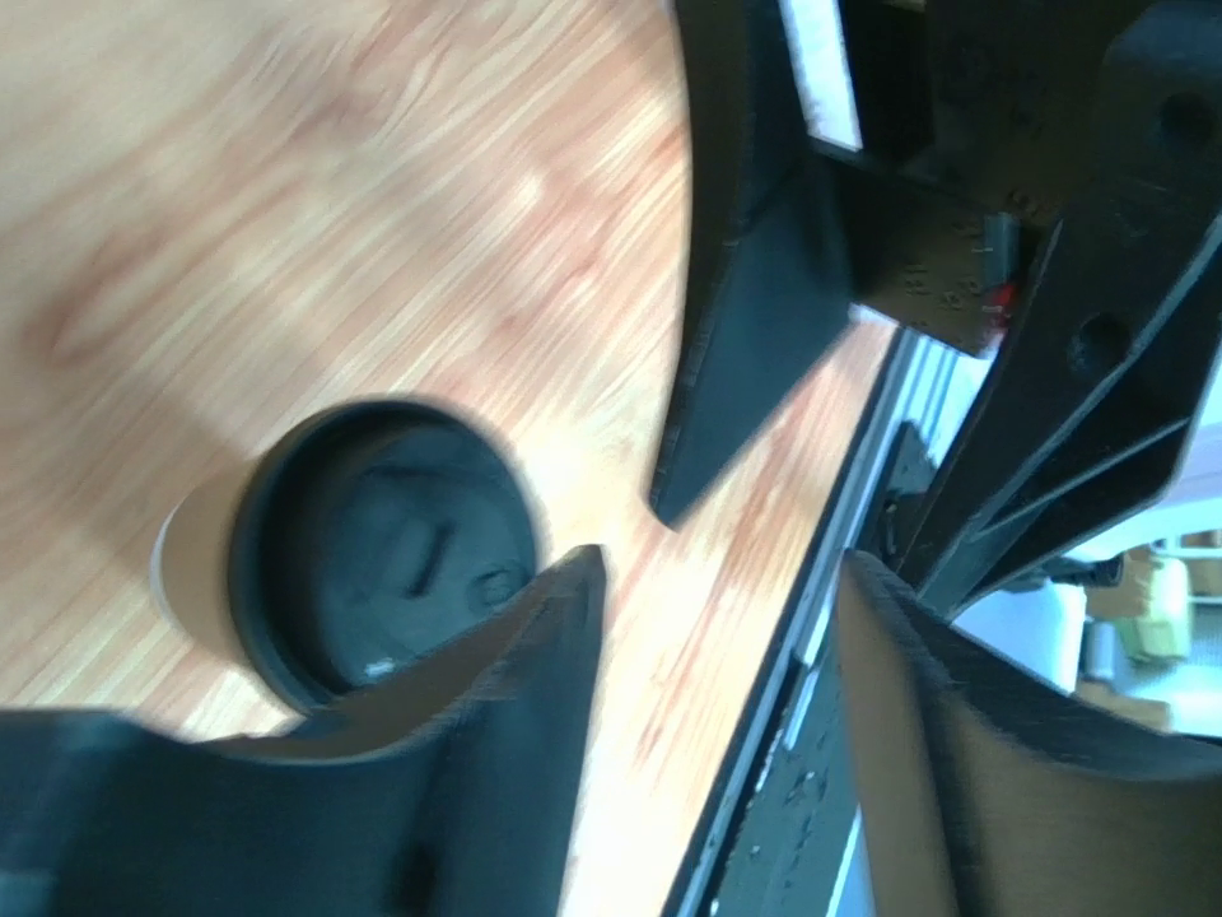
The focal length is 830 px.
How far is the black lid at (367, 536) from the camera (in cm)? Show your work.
Real size ≈ 7.5 cm
Edges: (232, 609), (505, 462)
Size in pixels = √((505 − 232)² + (609 − 462)²) = 310 px
Depth = focal length × real size / size in pixels = 830 × 7.5 / 310 = 20.1 cm
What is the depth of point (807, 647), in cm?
55.3
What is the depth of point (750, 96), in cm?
15.3
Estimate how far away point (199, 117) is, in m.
0.268
